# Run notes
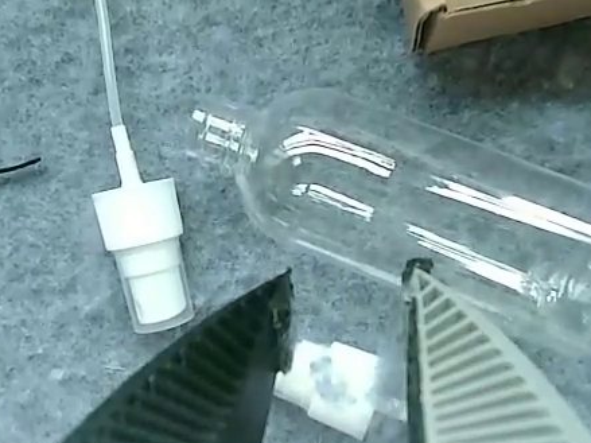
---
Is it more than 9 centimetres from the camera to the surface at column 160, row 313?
Yes.

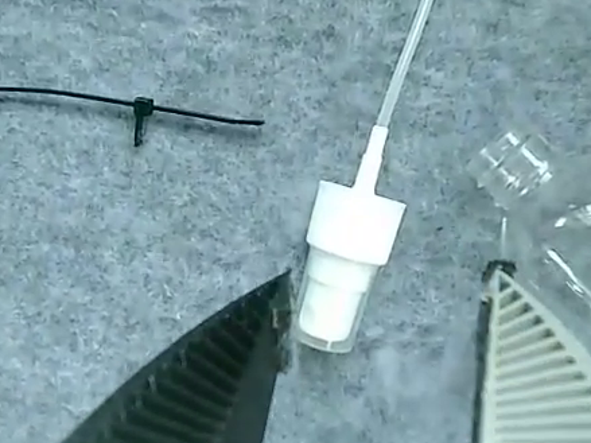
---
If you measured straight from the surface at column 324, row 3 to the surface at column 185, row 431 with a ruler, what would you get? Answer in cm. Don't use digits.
Twelve centimetres.

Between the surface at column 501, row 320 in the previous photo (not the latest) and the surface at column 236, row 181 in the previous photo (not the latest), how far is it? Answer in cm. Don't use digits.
Nine centimetres.

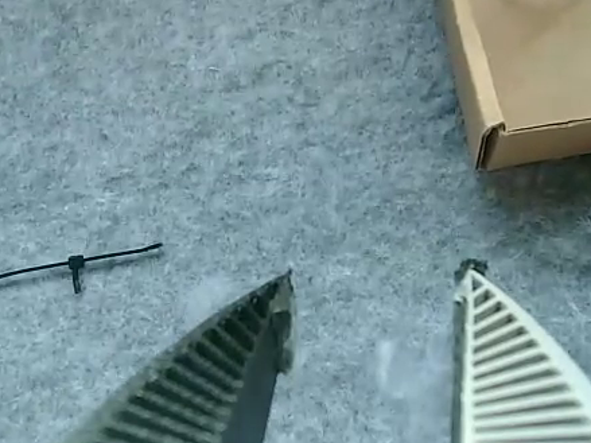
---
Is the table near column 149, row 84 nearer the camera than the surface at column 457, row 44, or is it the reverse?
The surface at column 457, row 44.

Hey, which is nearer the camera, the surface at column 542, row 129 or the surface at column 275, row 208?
The surface at column 542, row 129.

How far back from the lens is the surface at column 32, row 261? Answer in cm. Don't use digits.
Twenty-four centimetres.

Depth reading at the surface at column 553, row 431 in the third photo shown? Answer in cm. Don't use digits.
Eight centimetres.

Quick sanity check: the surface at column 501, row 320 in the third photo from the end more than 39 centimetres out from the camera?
No.

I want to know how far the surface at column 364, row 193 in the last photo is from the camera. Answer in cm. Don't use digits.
Twenty-one centimetres.

